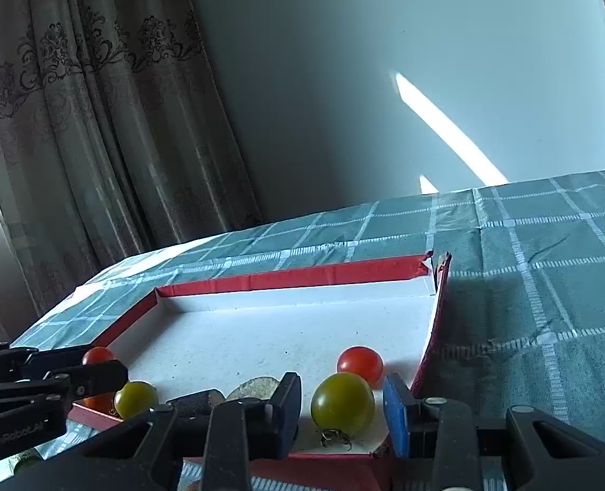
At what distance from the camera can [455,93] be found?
0.925 meters

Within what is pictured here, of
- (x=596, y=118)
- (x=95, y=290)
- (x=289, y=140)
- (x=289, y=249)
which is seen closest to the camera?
(x=289, y=249)

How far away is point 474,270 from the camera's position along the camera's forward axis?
32.7cm

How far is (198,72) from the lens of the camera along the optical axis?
130.0 cm

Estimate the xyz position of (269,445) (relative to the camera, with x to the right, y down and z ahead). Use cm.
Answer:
(-0.9, 4.9, 9.0)

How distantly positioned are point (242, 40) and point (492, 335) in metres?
1.283

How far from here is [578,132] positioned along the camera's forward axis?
0.767m

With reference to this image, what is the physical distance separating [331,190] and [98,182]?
0.713 meters

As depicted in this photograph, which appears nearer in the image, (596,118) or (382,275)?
(382,275)

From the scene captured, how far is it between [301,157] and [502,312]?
3.591 ft

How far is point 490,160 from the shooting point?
0.945 metres

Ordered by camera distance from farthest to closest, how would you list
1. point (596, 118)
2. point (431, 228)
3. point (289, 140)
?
1. point (289, 140)
2. point (596, 118)
3. point (431, 228)

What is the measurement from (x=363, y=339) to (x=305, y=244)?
0.846 ft

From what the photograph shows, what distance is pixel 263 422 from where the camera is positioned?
0.303 feet

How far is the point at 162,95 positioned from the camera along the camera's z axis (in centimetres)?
120.2

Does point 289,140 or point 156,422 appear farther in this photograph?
point 289,140

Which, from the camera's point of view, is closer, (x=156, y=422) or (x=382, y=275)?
(x=156, y=422)

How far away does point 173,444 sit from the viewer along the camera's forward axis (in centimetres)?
7.6

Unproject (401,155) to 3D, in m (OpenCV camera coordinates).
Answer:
(0.277, -0.260, 1.094)

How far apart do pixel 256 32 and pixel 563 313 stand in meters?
1.254

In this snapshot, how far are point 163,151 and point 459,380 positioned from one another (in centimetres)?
118.7

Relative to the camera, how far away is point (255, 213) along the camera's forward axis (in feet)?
4.819

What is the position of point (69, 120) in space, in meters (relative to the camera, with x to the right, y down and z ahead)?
(-0.615, -0.340, 0.883)
